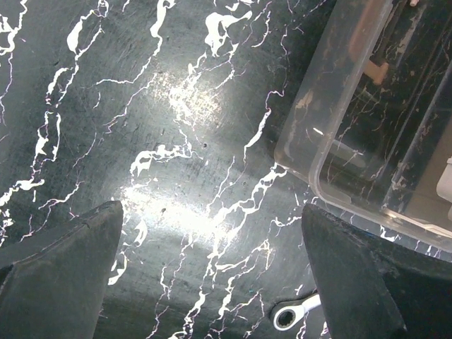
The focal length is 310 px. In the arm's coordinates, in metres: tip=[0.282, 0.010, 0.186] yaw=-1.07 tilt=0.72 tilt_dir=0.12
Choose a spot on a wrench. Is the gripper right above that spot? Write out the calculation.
Wrench: pixel (288, 311)
Going straight down, the gripper lands at: (159, 154)
Gap right in the picture ≈ 0.157 m
Gap up in the picture ≈ -0.211 m
Picture right, in the arm's axes = (cos(yaw), sin(yaw)) = (cos(-1.07), sin(-1.07)) = (0.480, -0.877)
Picture up, in the arm's axes = (-sin(yaw), cos(yaw)) = (0.877, 0.480)
Move = gap right × picture right + gap up × picture up = 0.157 × (0.480, -0.877) + (-0.211) × (0.877, 0.480) = (-0.110, -0.239) m
Goal = tip + move = (0.282, 0.010) + (-0.110, -0.239) = (0.172, -0.229) m
Distance to move = √((-0.110)² + (-0.239)²) = 0.263 m
Lined up (within 0.02 m)? 0.263 ≥ 0.02, so no
